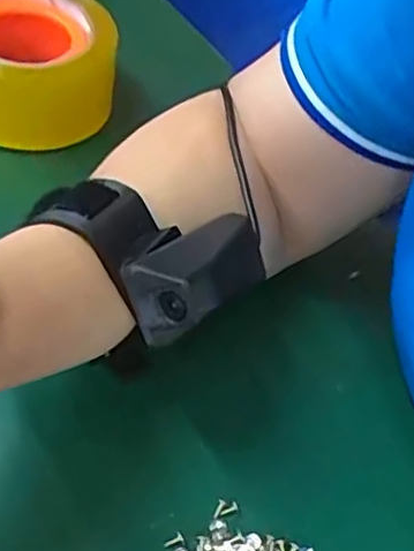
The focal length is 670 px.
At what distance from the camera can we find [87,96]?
1.339 ft

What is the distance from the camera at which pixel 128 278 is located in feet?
0.786

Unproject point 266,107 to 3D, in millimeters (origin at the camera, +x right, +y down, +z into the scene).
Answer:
(27, -76, 332)

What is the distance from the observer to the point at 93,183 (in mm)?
272

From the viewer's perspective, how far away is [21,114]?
1.294 feet

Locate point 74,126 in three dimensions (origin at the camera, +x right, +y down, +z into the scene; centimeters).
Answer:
(-7.9, -8.7, 41.5)

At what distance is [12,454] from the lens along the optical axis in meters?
0.284

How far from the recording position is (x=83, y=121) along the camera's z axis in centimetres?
41.9

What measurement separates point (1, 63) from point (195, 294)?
23.1cm

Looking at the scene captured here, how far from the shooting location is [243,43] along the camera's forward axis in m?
1.154

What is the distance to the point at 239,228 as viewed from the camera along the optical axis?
10.76 inches

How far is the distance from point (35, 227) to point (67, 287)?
0.093 ft

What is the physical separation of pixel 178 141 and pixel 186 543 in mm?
187

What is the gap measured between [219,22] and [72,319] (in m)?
0.932

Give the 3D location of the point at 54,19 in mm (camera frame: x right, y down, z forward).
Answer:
(-94, -155, 438)

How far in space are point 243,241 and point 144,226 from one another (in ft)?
0.133

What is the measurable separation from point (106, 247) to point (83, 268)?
15 millimetres

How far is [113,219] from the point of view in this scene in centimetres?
26.6
